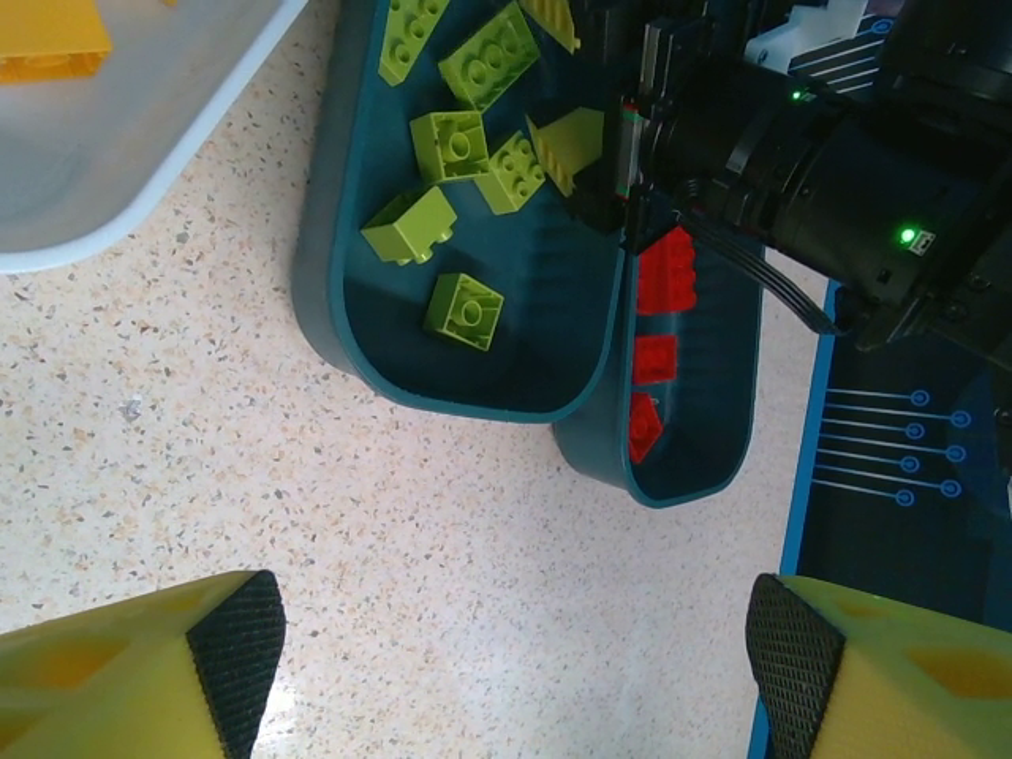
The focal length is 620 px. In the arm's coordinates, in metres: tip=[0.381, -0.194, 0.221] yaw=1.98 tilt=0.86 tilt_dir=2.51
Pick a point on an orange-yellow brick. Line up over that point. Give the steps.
Orange-yellow brick: pixel (56, 40)
Going straight down, the gripper lands at: (144, 435)
Gap right in the picture: about -0.027 m
Gap up in the picture: about 0.131 m
Picture right, in the arm's axes = (cos(yaw), sin(yaw)) = (cos(1.98), sin(1.98)) = (-0.398, 0.917)
Picture up, in the arm's axes = (-sin(yaw), cos(yaw)) = (-0.917, -0.398)
Move = gap right * picture right + gap up * picture up = -0.027 * (-0.398, 0.917) + 0.131 * (-0.917, -0.398) = (-0.109, -0.077) m
Goal = tip + move = (0.381, -0.194) + (-0.109, -0.077) = (0.272, -0.271) m
Distance to move = sqrt((-0.109)^2 + (-0.077)^2) = 0.133 m
Lined up to begin with (within 0.02 m)? 0.133 >= 0.02, so no
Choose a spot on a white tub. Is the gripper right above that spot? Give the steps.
White tub: pixel (143, 143)
Going straight down, the gripper lands at: (144, 435)
Gap right in the picture: about -0.002 m
Gap up in the picture: about 0.108 m
Picture right, in the arm's axes = (cos(yaw), sin(yaw)) = (cos(1.98), sin(1.98)) = (-0.398, 0.917)
Picture up, in the arm's axes = (-sin(yaw), cos(yaw)) = (-0.917, -0.398)
Move = gap right * picture right + gap up * picture up = -0.002 * (-0.398, 0.917) + 0.108 * (-0.917, -0.398) = (-0.098, -0.045) m
Goal = tip + move = (0.381, -0.194) + (-0.098, -0.045) = (0.283, -0.239) m
Distance to move = sqrt((-0.098)^2 + (-0.045)^2) = 0.108 m
Lined up (within 0.02 m)? 0.108 >= 0.02, so no
